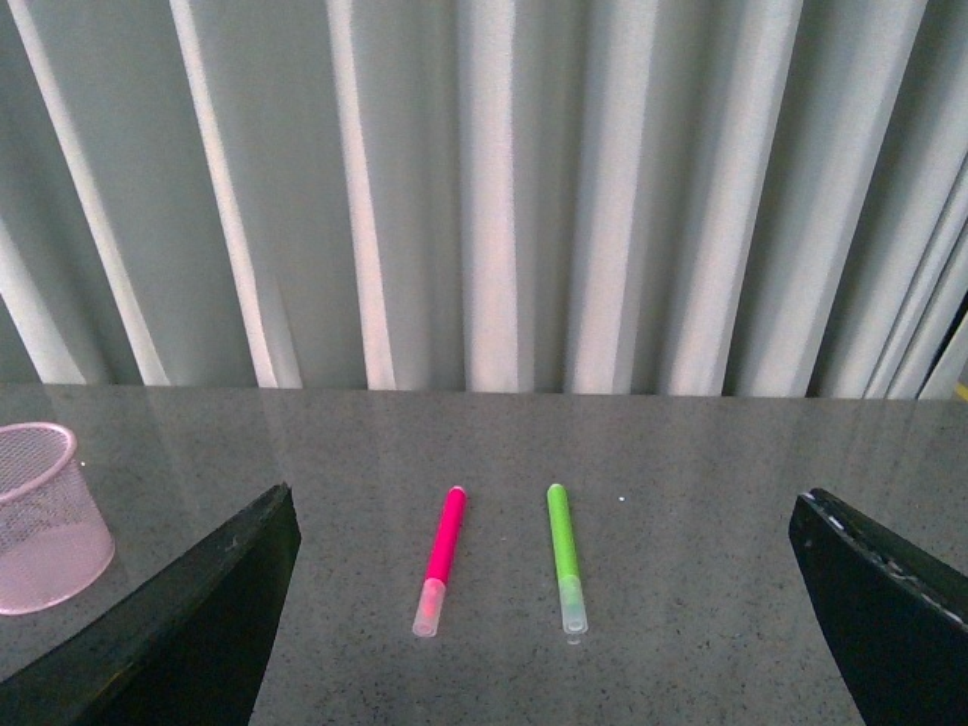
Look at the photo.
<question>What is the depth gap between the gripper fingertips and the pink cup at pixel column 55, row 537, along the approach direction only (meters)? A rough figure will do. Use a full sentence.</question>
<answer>Depth-wise, along the approach, the pink cup at pixel column 55, row 537 lies in front of the fingers by 0.21 m.</answer>
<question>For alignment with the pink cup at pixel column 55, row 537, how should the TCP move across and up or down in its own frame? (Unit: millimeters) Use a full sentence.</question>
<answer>It's 291 mm to the left and 222 mm down in the gripper's frame.</answer>
